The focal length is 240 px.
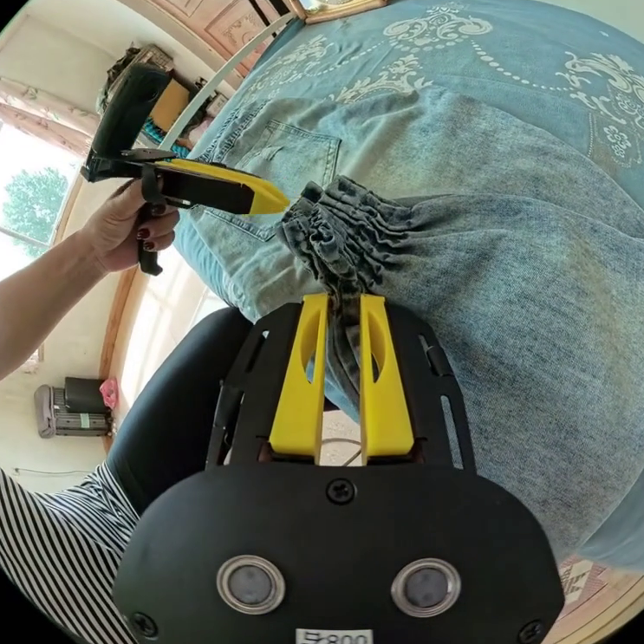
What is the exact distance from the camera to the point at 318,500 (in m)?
0.046

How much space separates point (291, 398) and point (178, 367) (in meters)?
0.252

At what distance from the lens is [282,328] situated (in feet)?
0.321

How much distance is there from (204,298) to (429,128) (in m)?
1.474

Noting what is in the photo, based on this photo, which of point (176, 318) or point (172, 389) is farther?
point (176, 318)

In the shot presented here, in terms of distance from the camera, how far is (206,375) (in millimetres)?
259

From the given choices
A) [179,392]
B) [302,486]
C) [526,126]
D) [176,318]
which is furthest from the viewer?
[176,318]

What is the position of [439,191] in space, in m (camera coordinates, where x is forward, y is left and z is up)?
(0.168, -0.096, 0.107)

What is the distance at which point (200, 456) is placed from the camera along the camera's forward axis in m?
0.240

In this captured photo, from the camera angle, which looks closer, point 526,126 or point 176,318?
point 526,126

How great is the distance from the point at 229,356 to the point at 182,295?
5.136 feet

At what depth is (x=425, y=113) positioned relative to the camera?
0.576 feet

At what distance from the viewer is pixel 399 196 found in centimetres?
18.7

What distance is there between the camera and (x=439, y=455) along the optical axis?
56mm

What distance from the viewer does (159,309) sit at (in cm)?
172.6

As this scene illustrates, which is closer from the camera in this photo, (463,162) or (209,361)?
(463,162)

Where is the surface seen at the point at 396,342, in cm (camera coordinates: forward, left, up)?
(8.9, -2.8, -0.8)

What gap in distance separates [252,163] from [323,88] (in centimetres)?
20.2

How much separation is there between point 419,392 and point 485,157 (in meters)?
0.206

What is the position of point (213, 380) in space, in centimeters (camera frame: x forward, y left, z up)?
(25.9, 12.3, -6.6)

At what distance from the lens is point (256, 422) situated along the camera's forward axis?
6.7cm

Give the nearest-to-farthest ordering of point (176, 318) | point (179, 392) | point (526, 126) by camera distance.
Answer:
point (526, 126) → point (179, 392) → point (176, 318)

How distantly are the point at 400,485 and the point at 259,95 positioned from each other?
711 millimetres
